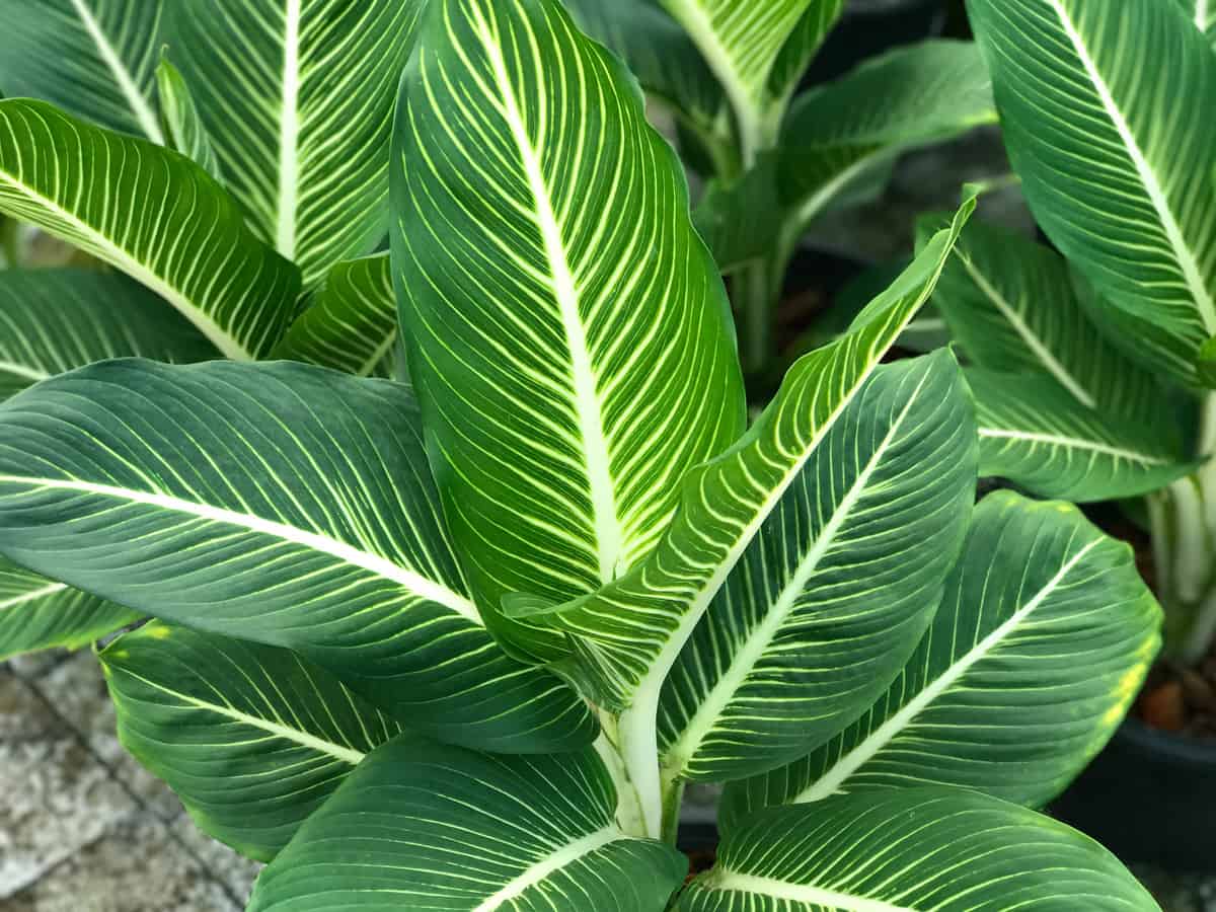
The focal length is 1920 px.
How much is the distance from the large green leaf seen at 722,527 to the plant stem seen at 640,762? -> 175 mm
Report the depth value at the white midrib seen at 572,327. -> 708 mm
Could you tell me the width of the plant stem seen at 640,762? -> 16 mm
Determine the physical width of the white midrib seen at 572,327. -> 7 mm
